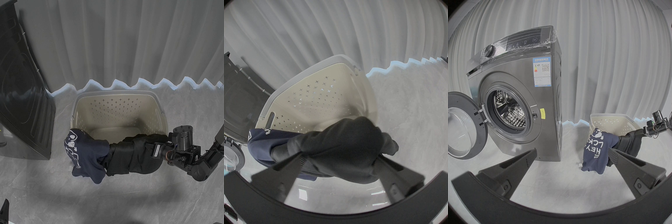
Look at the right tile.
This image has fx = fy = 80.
**Distance of pixel x=542, y=133 from the lens? (in millimetres) Roughly is fine.**
407 millimeters

**Quick one: depth of pixel x=554, y=116? (in millimetres) Roughly is fine.**
349 millimeters

**What's the length of the vector from the navy T-shirt at x=596, y=151 to the washing machine at x=518, y=96? (in millimetres) Roughly is fine.**
501 millimeters

**How far does the washing machine at x=518, y=96 lie from the point of view of this shot? (in millimetres) Roughly is fine.**
327 millimeters

